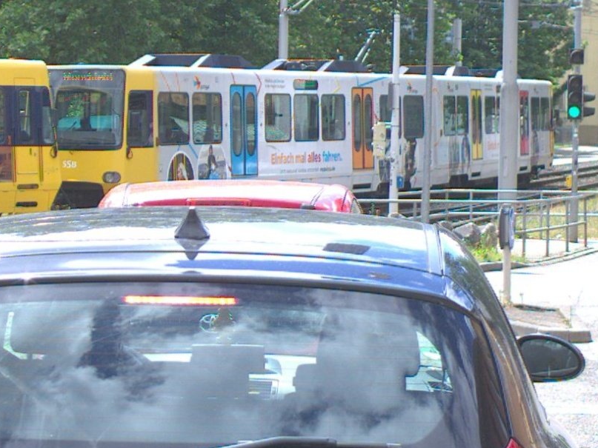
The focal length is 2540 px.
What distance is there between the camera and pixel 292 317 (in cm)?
470

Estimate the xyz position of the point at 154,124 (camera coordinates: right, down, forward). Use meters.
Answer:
(-3.01, -2.06, 52.66)

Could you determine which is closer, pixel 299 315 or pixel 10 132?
pixel 299 315

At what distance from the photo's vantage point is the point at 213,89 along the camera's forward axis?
55043 mm

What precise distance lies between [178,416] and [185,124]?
160 ft

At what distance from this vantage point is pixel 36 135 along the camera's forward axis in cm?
4987

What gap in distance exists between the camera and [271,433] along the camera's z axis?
5.02 metres

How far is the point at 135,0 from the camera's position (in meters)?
71.8

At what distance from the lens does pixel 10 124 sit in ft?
165

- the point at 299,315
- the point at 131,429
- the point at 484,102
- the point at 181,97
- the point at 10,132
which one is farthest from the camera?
the point at 484,102

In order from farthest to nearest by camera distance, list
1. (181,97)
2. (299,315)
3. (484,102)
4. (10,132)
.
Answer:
(484,102), (181,97), (10,132), (299,315)

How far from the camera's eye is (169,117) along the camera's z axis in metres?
52.8

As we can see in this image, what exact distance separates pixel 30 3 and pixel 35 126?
2212cm

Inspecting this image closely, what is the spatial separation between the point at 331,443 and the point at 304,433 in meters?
0.09

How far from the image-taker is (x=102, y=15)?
2771 inches

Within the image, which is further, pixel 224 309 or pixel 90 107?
pixel 90 107

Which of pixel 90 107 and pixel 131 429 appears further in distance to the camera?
pixel 90 107

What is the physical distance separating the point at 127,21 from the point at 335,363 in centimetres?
6712

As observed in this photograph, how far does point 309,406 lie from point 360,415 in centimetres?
11

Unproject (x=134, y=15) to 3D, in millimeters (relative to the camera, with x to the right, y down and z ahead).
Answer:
(-4696, -5911, 72315)

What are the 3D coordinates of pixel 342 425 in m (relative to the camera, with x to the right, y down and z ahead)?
(0.09, 0.40, 5.03)

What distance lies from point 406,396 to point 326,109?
55882 millimetres

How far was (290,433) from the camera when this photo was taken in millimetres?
5004
